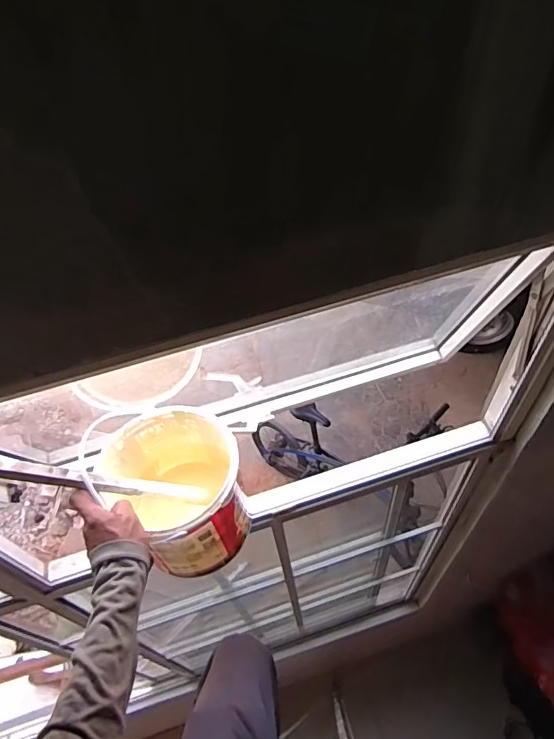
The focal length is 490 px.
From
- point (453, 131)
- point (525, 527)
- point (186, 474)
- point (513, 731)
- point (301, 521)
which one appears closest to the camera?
point (453, 131)

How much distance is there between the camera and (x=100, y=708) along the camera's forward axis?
0.43 meters

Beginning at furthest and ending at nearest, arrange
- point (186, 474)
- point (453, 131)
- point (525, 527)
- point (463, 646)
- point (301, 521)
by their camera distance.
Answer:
point (301, 521) → point (463, 646) → point (525, 527) → point (186, 474) → point (453, 131)

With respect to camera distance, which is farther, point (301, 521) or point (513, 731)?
point (301, 521)

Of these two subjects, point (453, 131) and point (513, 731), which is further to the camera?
point (513, 731)

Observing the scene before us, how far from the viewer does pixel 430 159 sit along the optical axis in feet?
1.15

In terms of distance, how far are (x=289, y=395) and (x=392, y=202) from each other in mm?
511

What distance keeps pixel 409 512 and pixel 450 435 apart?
1710 millimetres

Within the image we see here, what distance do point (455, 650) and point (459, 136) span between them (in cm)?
237.9

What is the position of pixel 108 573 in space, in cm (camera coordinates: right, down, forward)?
(-18.1, 21.9, 52.4)

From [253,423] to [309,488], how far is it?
0.461 ft

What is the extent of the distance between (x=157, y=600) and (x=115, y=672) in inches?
25.62

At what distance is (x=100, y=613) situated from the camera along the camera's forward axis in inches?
19.03

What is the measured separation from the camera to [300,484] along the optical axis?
78.2 cm

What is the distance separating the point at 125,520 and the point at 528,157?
0.52 meters

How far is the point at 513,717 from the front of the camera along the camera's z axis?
189.5 cm

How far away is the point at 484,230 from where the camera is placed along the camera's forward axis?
1.288ft

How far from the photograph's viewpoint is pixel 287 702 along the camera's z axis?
203.4 centimetres

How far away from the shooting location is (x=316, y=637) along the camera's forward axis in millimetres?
1598

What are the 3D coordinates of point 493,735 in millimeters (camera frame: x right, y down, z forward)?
(866, 1464, 1948)

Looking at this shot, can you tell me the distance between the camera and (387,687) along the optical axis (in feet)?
7.54

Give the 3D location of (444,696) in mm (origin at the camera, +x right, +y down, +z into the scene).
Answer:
(733, 1432, 2135)

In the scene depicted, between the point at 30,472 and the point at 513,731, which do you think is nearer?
the point at 30,472
